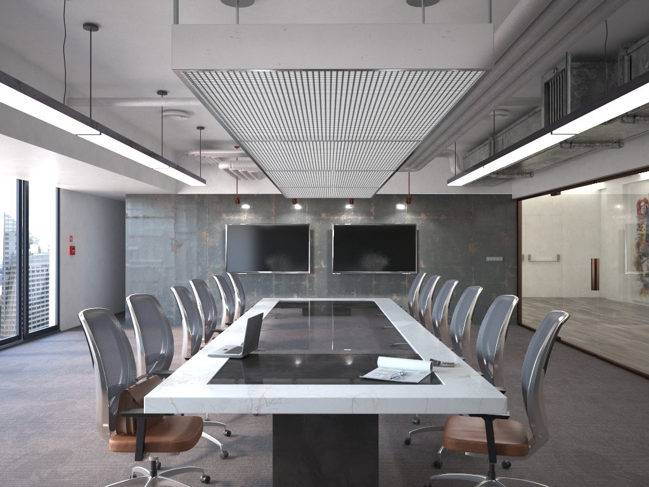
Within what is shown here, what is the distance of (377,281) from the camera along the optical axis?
10.9 m

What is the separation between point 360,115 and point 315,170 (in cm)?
235

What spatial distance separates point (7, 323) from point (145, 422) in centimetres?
673

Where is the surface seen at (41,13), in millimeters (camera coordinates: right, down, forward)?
(-2206, -1791, 4382)

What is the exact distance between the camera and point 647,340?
6.50m

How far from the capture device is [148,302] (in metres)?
4.38

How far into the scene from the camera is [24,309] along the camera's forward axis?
8.95m

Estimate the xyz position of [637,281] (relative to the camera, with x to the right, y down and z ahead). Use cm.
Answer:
(374, 46, 671)

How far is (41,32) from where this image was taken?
15.7 feet

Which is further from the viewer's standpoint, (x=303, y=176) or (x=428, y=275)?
(x=428, y=275)

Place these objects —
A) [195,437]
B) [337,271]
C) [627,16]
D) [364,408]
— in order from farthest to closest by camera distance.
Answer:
[337,271] > [627,16] > [195,437] > [364,408]

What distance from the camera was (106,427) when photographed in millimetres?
3198

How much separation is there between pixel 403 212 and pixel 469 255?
5.00 feet

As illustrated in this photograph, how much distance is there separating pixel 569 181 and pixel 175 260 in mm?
7124

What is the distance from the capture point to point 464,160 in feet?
35.3

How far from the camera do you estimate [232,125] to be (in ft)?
11.9

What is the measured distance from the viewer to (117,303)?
12810 millimetres

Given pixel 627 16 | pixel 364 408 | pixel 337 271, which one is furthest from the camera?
pixel 337 271

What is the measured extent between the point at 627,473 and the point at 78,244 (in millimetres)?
9870

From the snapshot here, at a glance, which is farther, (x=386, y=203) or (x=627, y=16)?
(x=386, y=203)

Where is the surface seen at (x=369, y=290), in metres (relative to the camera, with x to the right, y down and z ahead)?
(0.88, 0.90, 10.90)

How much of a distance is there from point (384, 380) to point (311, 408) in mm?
566

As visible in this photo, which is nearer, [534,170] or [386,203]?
[534,170]
